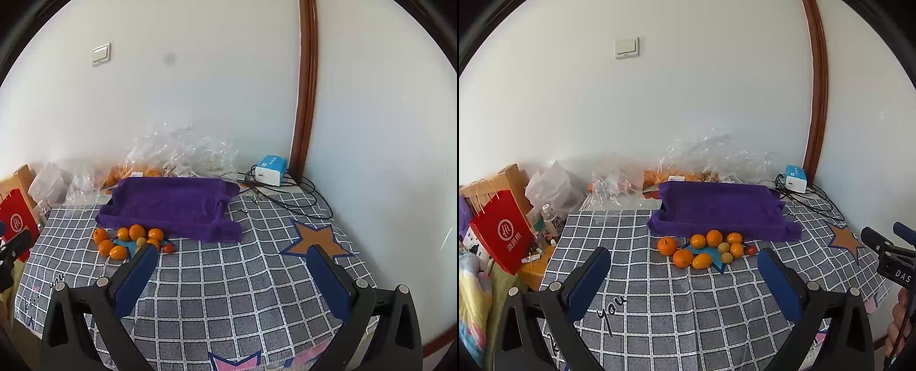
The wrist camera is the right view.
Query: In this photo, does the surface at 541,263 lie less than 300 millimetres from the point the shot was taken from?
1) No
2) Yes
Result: 1) No
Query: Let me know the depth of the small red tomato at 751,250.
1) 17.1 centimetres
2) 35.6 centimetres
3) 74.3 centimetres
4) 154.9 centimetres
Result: 2) 35.6 centimetres
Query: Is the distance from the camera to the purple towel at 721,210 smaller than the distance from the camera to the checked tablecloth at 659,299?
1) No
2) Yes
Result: 1) No
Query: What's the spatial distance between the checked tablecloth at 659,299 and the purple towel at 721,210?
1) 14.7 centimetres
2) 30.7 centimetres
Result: 2) 30.7 centimetres
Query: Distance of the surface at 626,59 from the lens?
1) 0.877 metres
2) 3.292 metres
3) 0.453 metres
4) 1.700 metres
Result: 3) 0.453 metres
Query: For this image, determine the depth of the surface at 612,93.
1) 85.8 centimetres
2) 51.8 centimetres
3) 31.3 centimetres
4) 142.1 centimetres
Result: 2) 51.8 centimetres
